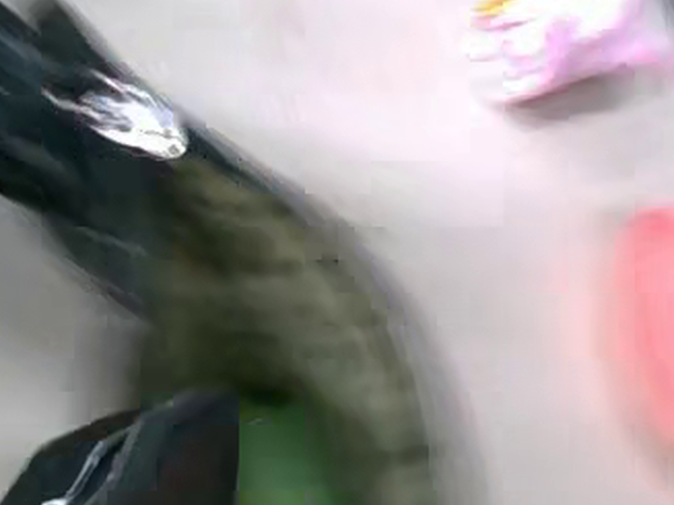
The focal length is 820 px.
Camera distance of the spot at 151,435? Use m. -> 0.079
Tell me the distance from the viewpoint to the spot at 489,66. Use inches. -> 18.2
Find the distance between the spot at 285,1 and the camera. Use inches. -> 16.9
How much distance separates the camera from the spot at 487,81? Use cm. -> 45.3
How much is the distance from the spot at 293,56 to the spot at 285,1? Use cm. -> 4.3
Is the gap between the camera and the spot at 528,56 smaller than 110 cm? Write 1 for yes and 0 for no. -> 1
